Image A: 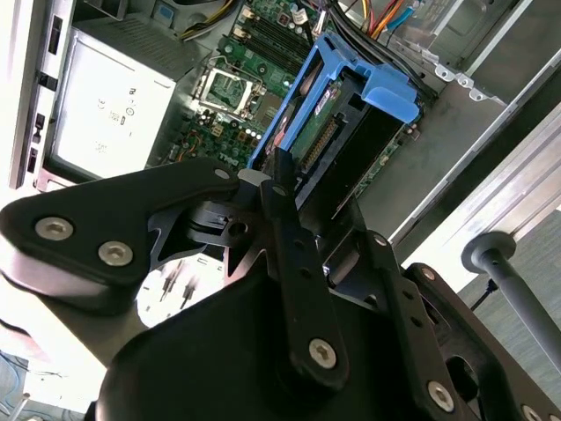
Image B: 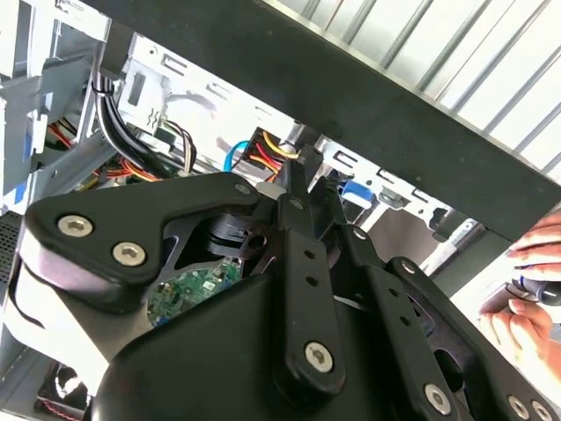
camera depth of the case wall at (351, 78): 14.8 cm
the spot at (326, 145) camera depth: 16.9 cm
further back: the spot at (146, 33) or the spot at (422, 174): the spot at (422, 174)
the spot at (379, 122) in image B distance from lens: 15.7 cm
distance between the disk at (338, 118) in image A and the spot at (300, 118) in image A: 2.9 cm
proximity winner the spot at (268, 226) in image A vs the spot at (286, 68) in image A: the spot at (268, 226) in image A
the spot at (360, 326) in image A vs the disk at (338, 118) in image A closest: the spot at (360, 326) in image A
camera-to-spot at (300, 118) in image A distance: 15.4 cm
